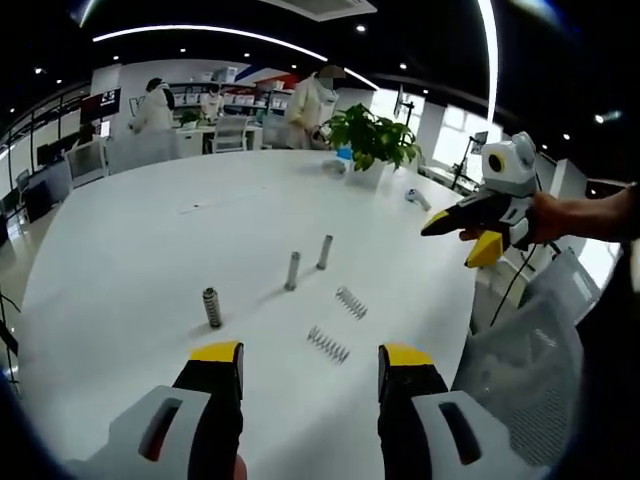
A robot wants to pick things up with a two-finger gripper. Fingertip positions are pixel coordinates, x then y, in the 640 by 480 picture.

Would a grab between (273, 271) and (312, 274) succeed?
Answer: Yes

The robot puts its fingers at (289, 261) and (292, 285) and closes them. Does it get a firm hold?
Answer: Yes

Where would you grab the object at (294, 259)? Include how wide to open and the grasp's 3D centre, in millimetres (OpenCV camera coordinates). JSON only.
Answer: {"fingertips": [[282, 271], [303, 274]], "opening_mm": 29, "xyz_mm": [-28, 31, 278]}

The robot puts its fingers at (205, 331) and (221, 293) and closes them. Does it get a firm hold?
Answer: Yes

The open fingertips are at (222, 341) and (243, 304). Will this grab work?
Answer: No

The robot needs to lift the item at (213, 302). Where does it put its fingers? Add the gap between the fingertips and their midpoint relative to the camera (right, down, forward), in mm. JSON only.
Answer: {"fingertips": [[197, 314], [229, 307]], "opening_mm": 38, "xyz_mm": [-109, 67, 203]}

